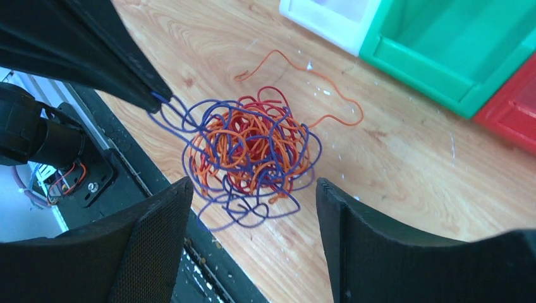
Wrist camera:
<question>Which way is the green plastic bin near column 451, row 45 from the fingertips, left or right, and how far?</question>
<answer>0.202 metres to the right</answer>
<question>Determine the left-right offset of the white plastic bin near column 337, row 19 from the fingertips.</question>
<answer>0.083 metres to the right</answer>
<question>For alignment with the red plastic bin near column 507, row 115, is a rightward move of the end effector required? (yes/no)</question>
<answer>yes</answer>
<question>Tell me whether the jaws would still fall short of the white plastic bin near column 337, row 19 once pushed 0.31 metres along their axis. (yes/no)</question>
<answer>no</answer>
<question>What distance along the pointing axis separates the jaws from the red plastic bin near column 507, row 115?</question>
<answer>approximately 0.080 metres</answer>
